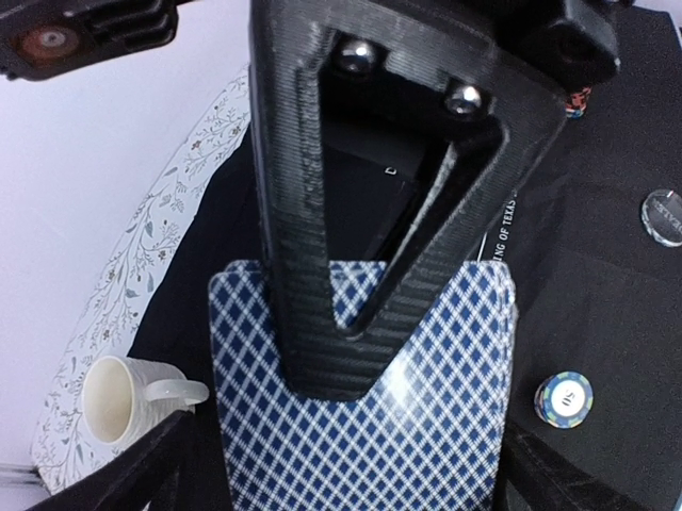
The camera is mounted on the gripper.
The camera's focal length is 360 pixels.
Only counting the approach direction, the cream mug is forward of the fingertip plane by 6.1 inches.
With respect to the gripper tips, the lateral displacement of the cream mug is 9.5 inches left.
